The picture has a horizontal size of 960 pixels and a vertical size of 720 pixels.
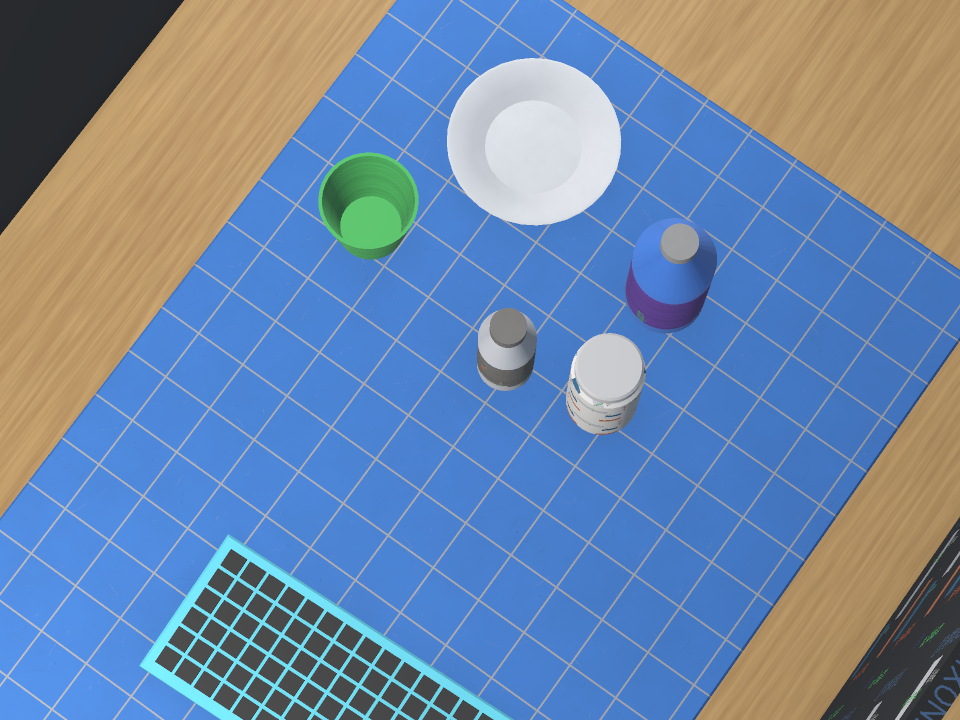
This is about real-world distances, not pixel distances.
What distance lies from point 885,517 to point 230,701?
3.232 feet

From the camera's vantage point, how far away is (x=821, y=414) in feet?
8.096

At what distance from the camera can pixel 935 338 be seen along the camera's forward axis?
8.147ft

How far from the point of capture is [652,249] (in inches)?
92.57

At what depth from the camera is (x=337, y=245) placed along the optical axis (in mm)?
2496

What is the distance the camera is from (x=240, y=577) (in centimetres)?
241.4

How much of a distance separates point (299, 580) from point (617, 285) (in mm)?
368

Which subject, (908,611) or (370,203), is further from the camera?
(908,611)

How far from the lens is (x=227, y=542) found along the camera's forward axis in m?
2.424

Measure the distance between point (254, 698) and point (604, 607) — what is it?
298 mm

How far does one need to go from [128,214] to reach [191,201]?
7.0cm

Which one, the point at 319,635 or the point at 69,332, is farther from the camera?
the point at 69,332

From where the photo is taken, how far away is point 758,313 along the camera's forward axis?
8.158ft

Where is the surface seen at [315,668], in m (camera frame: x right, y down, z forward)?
(-0.135, 0.252, 2.401)

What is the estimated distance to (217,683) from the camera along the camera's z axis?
7.857 ft

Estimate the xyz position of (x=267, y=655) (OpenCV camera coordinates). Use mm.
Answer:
(-174, 242, 2403)

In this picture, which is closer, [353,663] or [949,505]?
[353,663]
